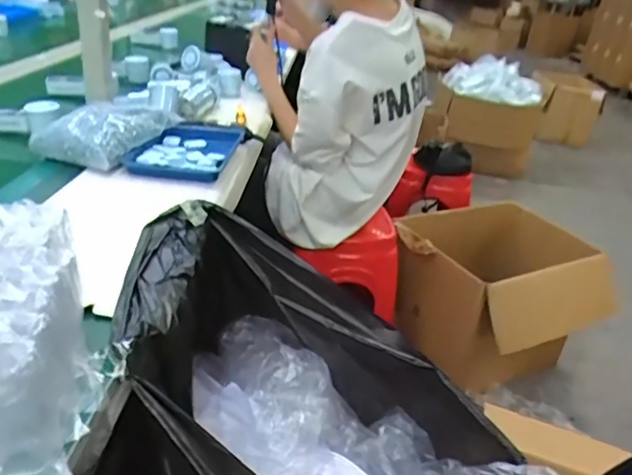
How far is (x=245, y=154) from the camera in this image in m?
1.04

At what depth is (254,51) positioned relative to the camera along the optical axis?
1460 mm

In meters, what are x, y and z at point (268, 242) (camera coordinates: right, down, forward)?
(-0.071, 0.008, 0.805)

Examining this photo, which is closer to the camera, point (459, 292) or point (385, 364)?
point (385, 364)

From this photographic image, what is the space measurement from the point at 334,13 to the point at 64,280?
1027 mm

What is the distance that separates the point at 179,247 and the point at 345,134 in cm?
61.9

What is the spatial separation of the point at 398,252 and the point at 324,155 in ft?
1.12

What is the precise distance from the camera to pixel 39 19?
2302mm

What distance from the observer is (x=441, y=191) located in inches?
74.16

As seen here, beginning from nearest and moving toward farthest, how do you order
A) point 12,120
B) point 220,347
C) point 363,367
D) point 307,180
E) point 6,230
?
1. point 6,230
2. point 363,367
3. point 220,347
4. point 12,120
5. point 307,180

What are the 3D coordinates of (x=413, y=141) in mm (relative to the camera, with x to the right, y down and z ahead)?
(242, -238, 1351)

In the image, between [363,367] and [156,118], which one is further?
[156,118]

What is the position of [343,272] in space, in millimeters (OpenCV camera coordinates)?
(71, 90, 1385)

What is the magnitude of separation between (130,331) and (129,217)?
349 mm

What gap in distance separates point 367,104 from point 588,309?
86.5 cm

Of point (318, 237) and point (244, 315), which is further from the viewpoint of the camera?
point (318, 237)

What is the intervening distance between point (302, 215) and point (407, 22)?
0.48 meters

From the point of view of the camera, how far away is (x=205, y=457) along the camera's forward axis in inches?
20.47

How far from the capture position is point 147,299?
58.9 centimetres

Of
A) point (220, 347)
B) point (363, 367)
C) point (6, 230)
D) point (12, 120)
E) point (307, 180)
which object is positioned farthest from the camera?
point (307, 180)

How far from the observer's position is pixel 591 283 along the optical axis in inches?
57.33

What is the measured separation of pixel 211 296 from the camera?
36.16 inches

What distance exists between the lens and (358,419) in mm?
808
